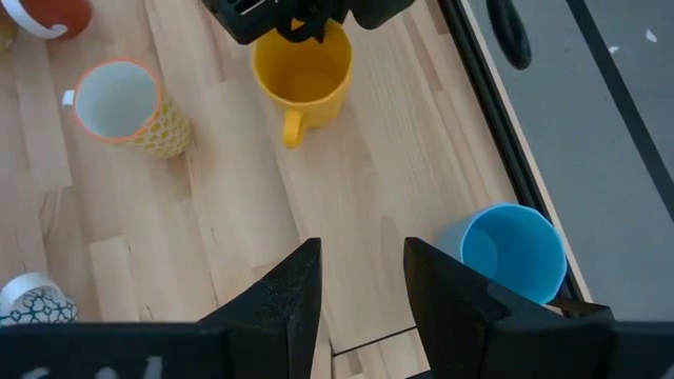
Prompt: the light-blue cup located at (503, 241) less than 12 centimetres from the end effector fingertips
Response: no

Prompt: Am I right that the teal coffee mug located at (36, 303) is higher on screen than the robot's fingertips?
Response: no

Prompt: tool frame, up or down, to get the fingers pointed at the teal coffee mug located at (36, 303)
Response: down

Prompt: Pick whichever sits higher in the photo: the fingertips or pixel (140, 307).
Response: the fingertips

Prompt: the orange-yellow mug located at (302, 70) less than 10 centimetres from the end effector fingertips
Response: no

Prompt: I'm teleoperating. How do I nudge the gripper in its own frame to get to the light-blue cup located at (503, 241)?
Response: right by 15.9 centimetres / down by 11.1 centimetres / forward by 20.7 centimetres

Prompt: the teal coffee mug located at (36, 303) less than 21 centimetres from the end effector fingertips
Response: no

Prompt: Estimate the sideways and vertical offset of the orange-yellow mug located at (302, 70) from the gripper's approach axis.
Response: left by 4.6 centimetres / up by 5.0 centimetres

